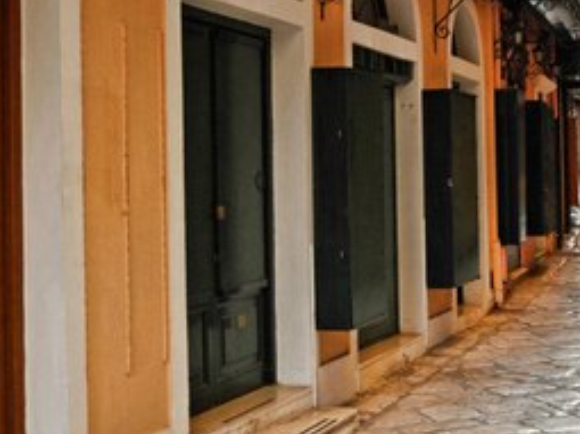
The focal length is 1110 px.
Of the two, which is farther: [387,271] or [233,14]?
[387,271]

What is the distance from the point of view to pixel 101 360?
5502mm

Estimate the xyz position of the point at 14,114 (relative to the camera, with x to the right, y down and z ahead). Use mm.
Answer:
(-1268, -477, 5226)

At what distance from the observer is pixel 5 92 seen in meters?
5.20

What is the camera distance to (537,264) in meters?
17.4

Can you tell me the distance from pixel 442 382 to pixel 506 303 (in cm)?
465

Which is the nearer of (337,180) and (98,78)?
(98,78)

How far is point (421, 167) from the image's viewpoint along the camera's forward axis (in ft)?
35.1

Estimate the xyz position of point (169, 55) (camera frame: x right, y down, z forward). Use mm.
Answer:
(-652, -878, 6056)

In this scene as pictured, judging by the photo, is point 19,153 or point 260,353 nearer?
point 19,153

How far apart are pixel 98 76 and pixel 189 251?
1709mm

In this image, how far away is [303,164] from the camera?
791 centimetres

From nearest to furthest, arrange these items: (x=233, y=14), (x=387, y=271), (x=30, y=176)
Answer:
(x=30, y=176) → (x=233, y=14) → (x=387, y=271)

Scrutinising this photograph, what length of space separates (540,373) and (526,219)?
6.83 metres

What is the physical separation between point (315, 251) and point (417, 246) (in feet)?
9.28

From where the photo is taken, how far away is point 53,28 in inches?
203

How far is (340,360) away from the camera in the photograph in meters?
8.31

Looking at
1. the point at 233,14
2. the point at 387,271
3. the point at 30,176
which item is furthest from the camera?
the point at 387,271

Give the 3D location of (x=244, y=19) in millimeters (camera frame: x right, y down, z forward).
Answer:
(-304, -1327, 7427)

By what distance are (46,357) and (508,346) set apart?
650cm

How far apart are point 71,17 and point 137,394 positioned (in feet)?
6.35

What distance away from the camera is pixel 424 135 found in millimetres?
10687

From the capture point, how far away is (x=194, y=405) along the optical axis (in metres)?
6.94
